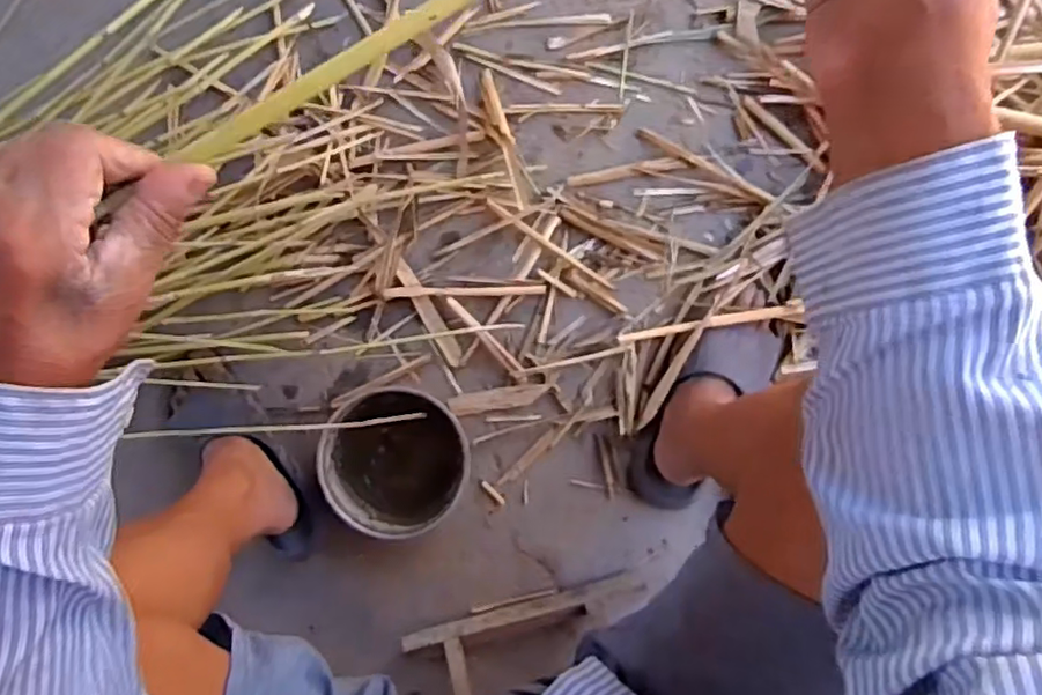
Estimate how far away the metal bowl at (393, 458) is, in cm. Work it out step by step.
Edges: (315, 461), (469, 461)
Real span ≈ 17.2 cm
Span in pixels = 469 - 315 = 154 px
Focal length ≈ 730 px
Depth = focal length · real span / span in pixels = 730 · 17.2 / 154 = 81.5 cm
